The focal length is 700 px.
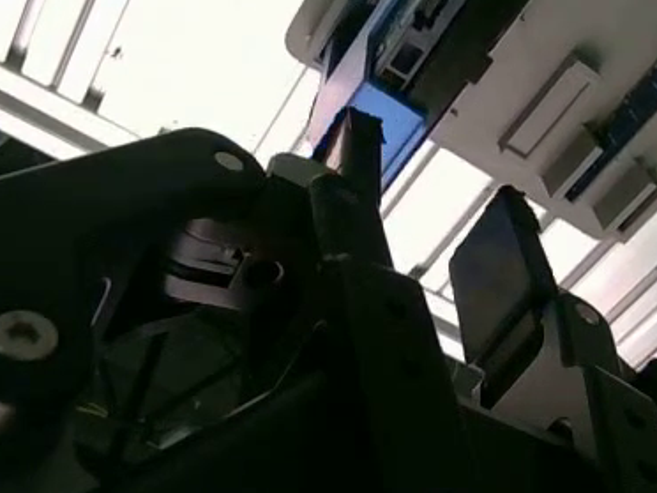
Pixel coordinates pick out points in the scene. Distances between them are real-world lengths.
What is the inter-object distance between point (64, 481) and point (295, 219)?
5.6 cm

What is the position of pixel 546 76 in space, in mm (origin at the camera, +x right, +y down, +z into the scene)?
(105, -82, 329)

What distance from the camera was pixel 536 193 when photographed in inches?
14.39

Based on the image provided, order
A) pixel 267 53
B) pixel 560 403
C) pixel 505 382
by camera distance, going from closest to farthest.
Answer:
pixel 560 403 → pixel 505 382 → pixel 267 53

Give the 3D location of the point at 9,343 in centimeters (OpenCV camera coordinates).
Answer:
(-3.1, 0.9, 7.0)

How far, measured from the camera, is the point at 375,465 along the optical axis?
70 millimetres

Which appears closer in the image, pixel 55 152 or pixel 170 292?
pixel 170 292

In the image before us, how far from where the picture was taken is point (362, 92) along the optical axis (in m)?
0.182

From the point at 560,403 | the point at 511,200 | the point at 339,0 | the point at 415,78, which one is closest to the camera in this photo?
the point at 560,403

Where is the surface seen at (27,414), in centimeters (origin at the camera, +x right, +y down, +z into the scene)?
(-2.7, 1.5, 6.6)

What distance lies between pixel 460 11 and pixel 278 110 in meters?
0.196

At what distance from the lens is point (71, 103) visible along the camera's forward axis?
1.193ft

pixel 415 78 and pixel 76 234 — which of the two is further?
pixel 415 78

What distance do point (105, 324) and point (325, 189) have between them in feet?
0.133

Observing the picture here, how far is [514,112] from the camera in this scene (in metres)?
0.340

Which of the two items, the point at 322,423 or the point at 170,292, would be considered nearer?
the point at 322,423

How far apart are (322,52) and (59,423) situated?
25.2 centimetres

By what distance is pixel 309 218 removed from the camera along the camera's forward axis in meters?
0.112

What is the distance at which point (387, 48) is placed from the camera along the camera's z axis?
181 millimetres

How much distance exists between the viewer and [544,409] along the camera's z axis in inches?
4.15

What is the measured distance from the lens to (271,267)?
0.371 feet

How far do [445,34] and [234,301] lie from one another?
10.1 centimetres

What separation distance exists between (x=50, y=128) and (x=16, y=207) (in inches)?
12.32
